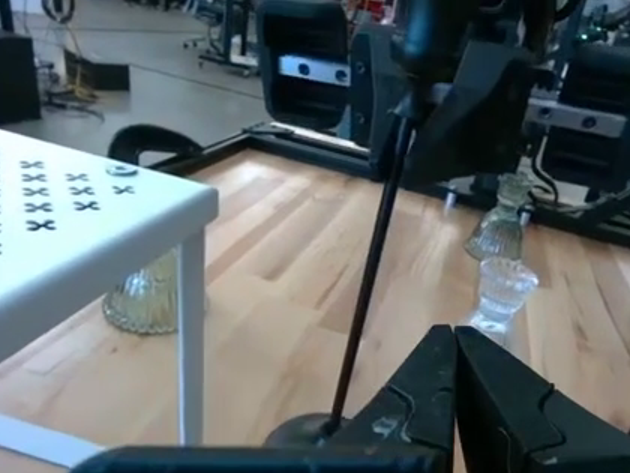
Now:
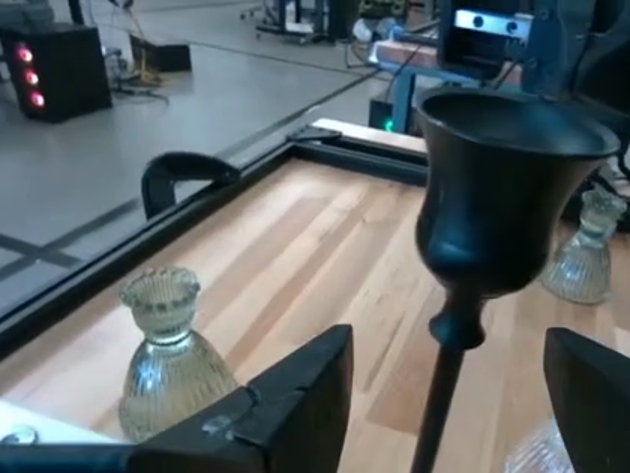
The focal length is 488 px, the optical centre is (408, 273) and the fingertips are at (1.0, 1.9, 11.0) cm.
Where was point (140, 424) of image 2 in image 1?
[124, 314]
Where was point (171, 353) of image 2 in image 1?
[159, 274]
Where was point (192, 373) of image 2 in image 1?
[173, 287]
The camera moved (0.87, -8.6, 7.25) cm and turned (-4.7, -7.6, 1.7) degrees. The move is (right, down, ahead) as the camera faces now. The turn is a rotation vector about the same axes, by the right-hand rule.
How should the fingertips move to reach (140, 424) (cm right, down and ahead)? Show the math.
In image 1: (124, 314)
Lens distortion: small
Without the rotation = (124, 314) rotated by (4.7, 7.6, -1.7) degrees = (206, 279)
Disparity in y = 279 - 424 = -145 px
Pixels from centre = 279 - 273 = 6 px
Depth = (focal length * move down - pixels from centre * move ahead) / disparity = (488 * (-8.6) - 6 * 7.25) / (-145) = (-4196.8 - 43.5) / (-145) = -4240.3 / (-145) = 29.2 cm
Right of the camera ≈ -16.2 cm
Down from the camera ≈ 9.1 cm
Offset = (right, down, depth) - fingertips = (-16.2, 9.1, 29.2) - (1.0, 1.9, 11.0) = (-17.2, 7.2, 18.2) cm
Between the fingers? no
